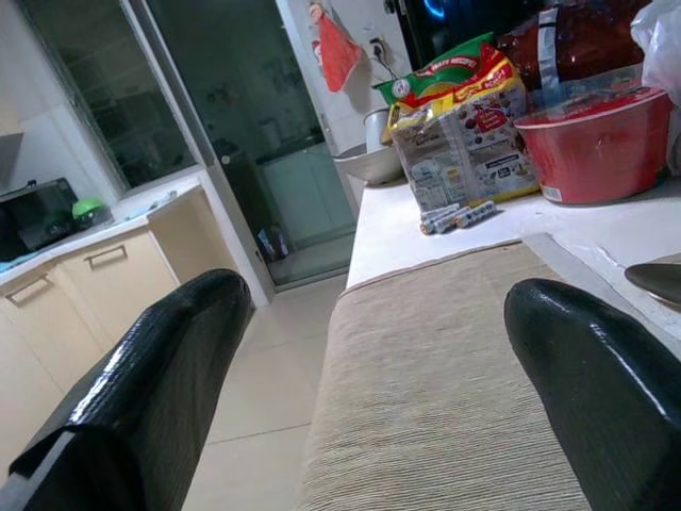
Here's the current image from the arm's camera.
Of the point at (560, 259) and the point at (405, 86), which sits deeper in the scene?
The point at (405, 86)
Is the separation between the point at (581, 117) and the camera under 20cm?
Nope
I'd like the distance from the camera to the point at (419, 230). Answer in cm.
48.3cm
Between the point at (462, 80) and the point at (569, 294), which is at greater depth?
The point at (462, 80)
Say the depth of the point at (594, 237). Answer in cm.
33.8cm
